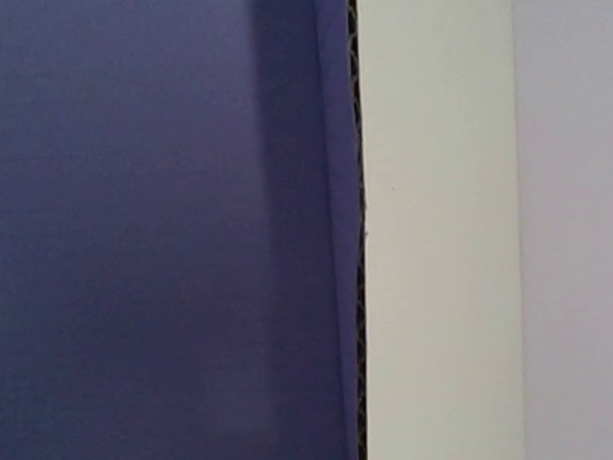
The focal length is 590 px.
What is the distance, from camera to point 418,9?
343 mm

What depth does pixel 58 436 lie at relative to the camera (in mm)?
120

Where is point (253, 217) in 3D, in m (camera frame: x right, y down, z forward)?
(-0.010, -0.002, 0.113)

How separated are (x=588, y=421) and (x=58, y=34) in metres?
0.554

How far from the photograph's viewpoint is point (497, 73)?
463mm

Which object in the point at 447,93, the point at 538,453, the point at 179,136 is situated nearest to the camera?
the point at 179,136

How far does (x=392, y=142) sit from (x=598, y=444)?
39.1 cm

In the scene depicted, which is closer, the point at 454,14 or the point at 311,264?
the point at 311,264

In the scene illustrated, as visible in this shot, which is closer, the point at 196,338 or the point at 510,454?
the point at 196,338

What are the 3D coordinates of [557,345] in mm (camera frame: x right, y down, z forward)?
(232, 107, 524)

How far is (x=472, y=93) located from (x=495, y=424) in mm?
275

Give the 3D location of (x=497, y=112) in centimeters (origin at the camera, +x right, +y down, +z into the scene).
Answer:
(15.0, -9.2, 46.3)

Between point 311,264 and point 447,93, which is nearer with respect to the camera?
point 311,264

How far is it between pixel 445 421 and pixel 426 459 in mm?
36

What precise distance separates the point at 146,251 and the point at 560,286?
47.4 centimetres

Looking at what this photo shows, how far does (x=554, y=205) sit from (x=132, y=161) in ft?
1.500

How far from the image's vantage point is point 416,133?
13.59 inches

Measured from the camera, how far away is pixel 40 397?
0.120 meters

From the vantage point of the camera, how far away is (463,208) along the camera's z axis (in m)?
0.410

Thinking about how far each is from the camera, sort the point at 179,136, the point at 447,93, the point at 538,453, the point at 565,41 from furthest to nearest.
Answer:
the point at 538,453, the point at 565,41, the point at 447,93, the point at 179,136

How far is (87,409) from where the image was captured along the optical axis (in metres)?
0.119

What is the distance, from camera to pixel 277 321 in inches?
4.50

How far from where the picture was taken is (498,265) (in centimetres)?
48.0
